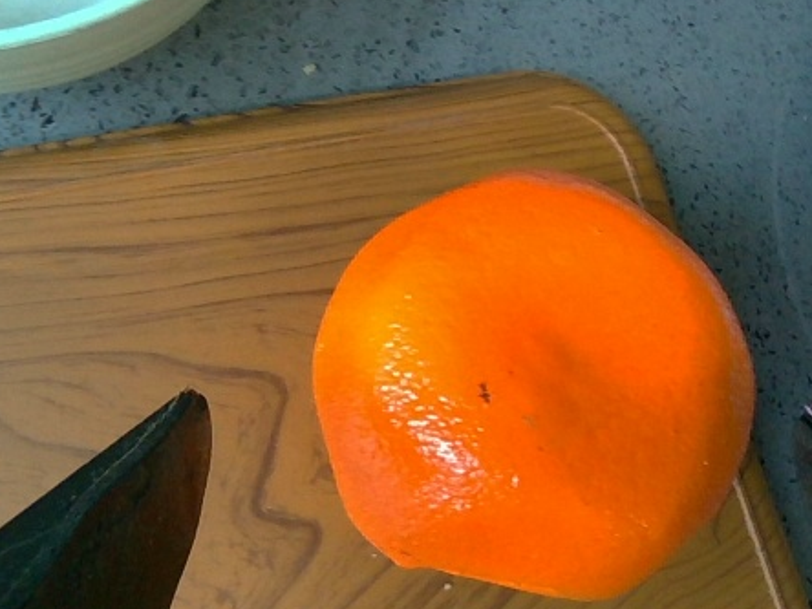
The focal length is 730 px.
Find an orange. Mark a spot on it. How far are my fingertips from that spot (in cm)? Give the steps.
Where the fingertips would meet: pixel (496, 418), depth ≈ 10.2 cm
Orange: pixel (533, 373), depth ≈ 10.4 cm
Ahead = object depth - fingertip depth = 10.4 - 10.2 = 0.2 cm
Right of the fingertips ≈ 0.5 cm
Down from the fingertips ≈ -0.6 cm
Total distance = sqrt(ahead^2 + right^2 + down^2) = sqrt(0.2^2 + 0.5^2 + (-0.6)^2) = 0.8 cm
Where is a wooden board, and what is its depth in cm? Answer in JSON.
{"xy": [41, 291], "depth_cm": 14.8}
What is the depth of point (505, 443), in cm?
10.1
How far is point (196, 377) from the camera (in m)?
0.151
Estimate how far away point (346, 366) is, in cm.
11.4
